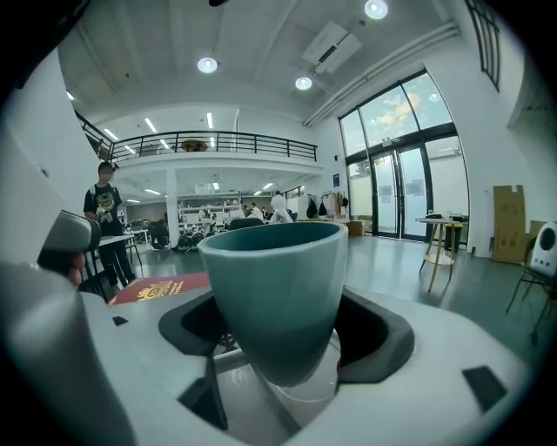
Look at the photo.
Query: What is the depth value of the cup located at (x=273, y=287)?
Result: I'd estimate 0.06 m.
Query: What's the camera's distance to the surface at (x=189, y=122)?
Result: It's roughly 3.34 m from the lens.
Query: the depth at the surface at (x=376, y=234)?
Result: Close to 3.33 m.
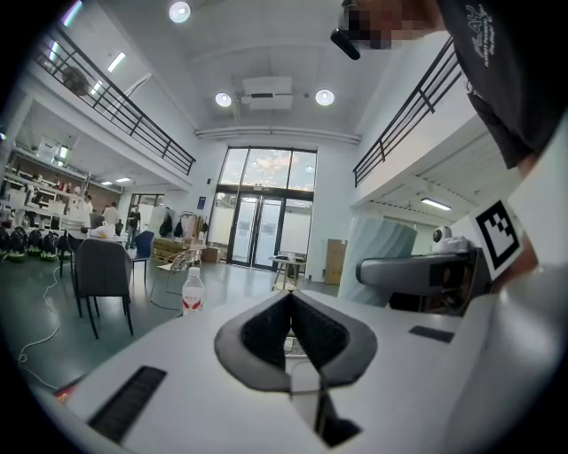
Query: What is the depth value of the surface at (x=325, y=182)?
Result: I'd estimate 4.10 m.
Query: What's the camera's distance to the surface at (x=174, y=286)?
Result: It's roughly 1.71 m from the lens.
Query: the depth at the surface at (x=180, y=180)?
Result: Close to 3.53 m.
